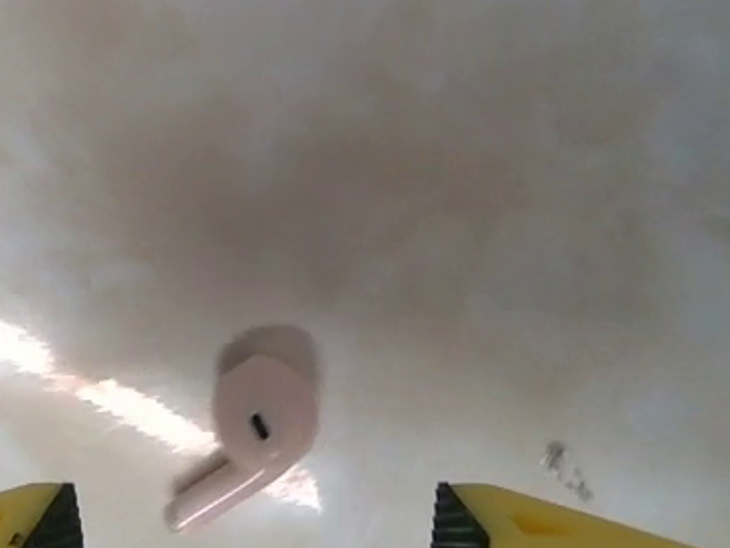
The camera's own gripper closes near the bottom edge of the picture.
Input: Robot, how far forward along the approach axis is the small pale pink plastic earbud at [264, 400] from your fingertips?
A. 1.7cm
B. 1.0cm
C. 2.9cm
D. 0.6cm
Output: C. 2.9cm
